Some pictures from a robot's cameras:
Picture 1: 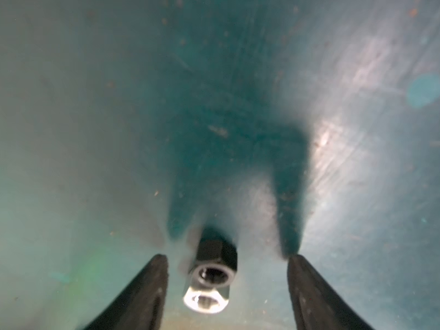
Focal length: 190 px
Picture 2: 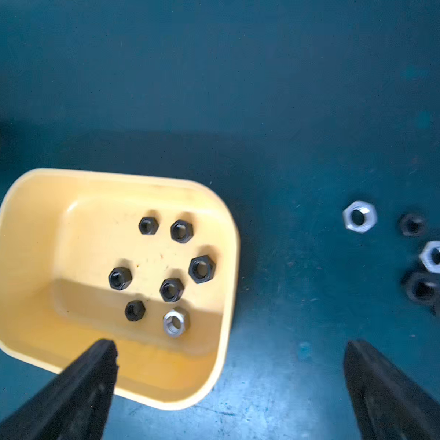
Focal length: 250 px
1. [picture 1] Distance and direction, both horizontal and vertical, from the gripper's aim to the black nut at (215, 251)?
0.3 cm to the left and 1.2 cm up
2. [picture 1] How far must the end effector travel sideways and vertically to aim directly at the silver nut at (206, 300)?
0.9 cm to the left and 2.2 cm down
